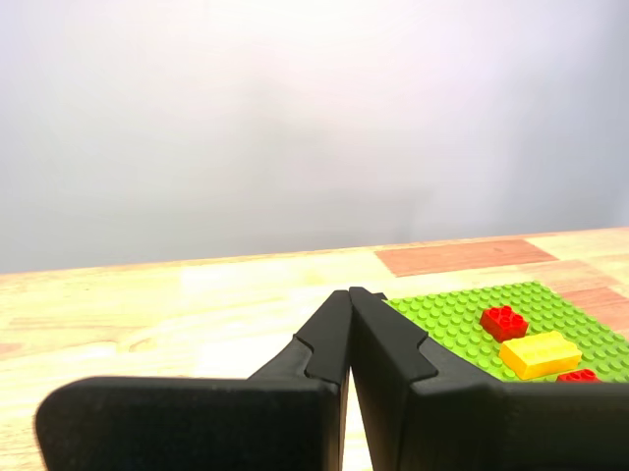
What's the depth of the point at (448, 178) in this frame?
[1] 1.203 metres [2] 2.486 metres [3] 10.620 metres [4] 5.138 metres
[1] 1.203 metres

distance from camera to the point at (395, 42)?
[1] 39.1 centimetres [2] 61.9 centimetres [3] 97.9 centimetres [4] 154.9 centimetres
[3] 97.9 centimetres

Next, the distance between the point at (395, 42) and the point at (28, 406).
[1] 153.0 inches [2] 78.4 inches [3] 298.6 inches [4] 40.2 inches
[4] 40.2 inches

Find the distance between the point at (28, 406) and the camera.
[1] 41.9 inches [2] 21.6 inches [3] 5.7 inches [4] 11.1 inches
[4] 11.1 inches

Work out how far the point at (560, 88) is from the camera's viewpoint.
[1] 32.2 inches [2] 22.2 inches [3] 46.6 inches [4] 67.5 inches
[3] 46.6 inches

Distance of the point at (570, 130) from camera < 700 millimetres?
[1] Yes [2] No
[2] No

